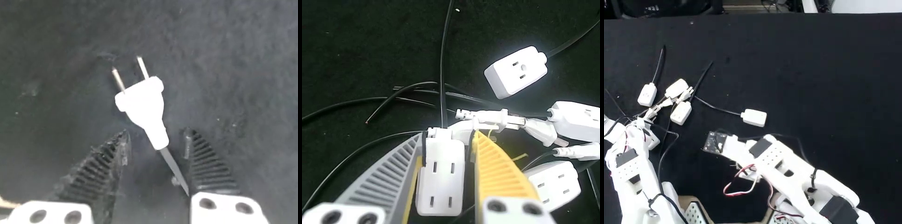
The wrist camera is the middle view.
- Of the white socket located at (x=440, y=176) and the spot at pixel (x=418, y=54), which is a longer way from the camera?
- the spot at pixel (x=418, y=54)
- How far does the spot at pixel (x=525, y=151) lie from the point of view of this shot?
- 17.9 cm
- Find the distance between the spot at pixel (x=395, y=100) and the camera.
- 16.0 cm
- How far from the camera would you say the spot at pixel (x=375, y=86) is?
- 16.0 cm
- What is the distance between the camera and the spot at pixel (x=330, y=95)?
- 15.0 cm
- Check whether the distance from the camera to the spot at pixel (x=359, y=86) exceeds 10 cm.
- yes
- How far is the spot at pixel (x=416, y=58) from me, looking through this camera?
- 17.3 cm
- Distance of the white socket located at (x=440, y=176) relative to the spot at pixel (x=418, y=54)?
- 9.8 cm
